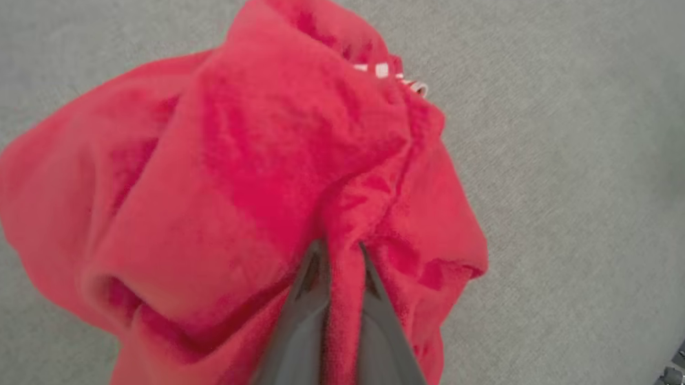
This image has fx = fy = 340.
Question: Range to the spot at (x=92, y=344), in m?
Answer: 0.147 meters

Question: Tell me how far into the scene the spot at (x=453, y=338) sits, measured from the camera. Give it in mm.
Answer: 184 millimeters

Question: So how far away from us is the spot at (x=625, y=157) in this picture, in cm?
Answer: 24.4 centimeters

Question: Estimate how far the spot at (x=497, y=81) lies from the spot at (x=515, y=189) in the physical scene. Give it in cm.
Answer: 7.7 centimeters

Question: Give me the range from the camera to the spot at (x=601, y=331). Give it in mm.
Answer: 213 millimeters

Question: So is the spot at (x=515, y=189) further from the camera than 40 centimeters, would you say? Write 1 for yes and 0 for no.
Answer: 0

